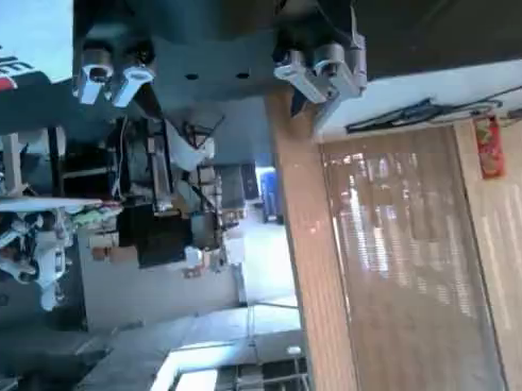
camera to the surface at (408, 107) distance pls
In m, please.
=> 0.89 m
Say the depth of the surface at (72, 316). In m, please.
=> 7.04 m
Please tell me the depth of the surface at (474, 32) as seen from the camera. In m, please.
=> 0.51 m
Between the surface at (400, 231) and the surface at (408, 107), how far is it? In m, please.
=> 0.62 m
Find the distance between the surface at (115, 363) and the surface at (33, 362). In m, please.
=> 2.34 m
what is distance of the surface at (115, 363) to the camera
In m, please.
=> 5.49 m
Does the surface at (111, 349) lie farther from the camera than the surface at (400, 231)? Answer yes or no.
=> yes
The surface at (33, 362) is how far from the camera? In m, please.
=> 6.49 m
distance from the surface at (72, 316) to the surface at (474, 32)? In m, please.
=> 8.25 m
